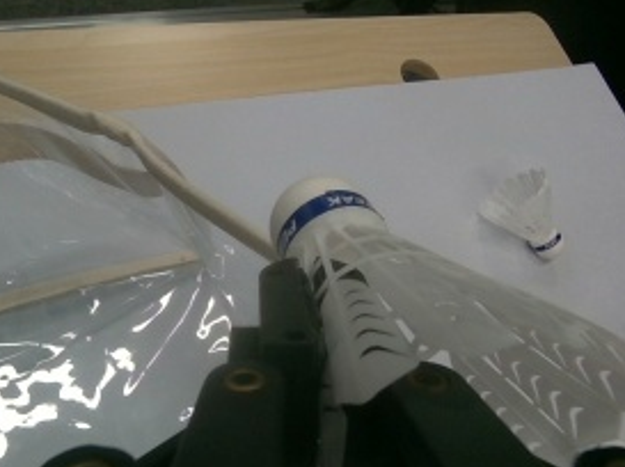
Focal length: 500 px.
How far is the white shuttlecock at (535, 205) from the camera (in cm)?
43.0
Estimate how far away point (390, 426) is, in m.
0.070
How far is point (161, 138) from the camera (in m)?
0.386
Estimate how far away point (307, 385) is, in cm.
8.3
